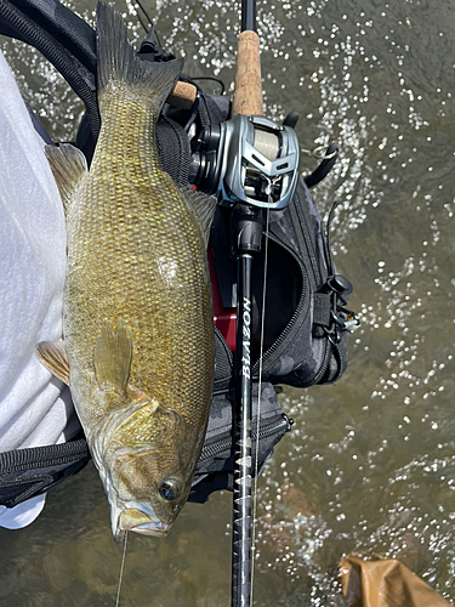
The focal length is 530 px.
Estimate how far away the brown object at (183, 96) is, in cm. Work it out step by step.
Edge pixels: (188, 82), (177, 107)
True size ~ 2.3 cm
Size in the image = sqrt((188 - 177)**2 + (107 - 82)**2) = 27 px
Distance from the camera = focal length * true size / size in the image = 530 * 2.3 / 27 = 45.1 cm
